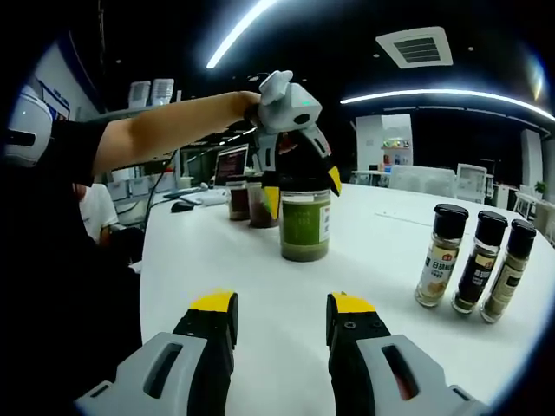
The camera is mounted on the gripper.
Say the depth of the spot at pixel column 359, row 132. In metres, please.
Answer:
5.094 m
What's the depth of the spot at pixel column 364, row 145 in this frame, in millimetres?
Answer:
5035 mm
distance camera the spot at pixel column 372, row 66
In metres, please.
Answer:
2.003 m
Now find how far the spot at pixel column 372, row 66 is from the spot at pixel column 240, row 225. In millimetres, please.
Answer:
3234 mm
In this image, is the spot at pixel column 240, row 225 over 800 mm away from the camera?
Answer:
No
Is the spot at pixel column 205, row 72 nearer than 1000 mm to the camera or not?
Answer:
No
